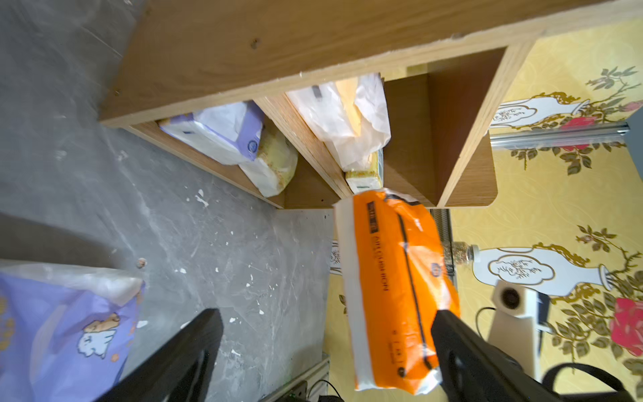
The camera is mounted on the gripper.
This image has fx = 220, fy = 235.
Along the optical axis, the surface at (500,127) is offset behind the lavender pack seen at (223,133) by 56 centimetres.
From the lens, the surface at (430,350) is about 17 centimetres away.
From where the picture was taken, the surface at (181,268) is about 28 centimetres away.
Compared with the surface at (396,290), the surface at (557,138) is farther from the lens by 60 centimetres.
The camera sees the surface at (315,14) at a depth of 15 centimetres.
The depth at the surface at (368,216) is 21 centimetres.
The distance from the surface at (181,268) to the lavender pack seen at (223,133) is 17 centimetres.
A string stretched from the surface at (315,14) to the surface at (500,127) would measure 93 centimetres.
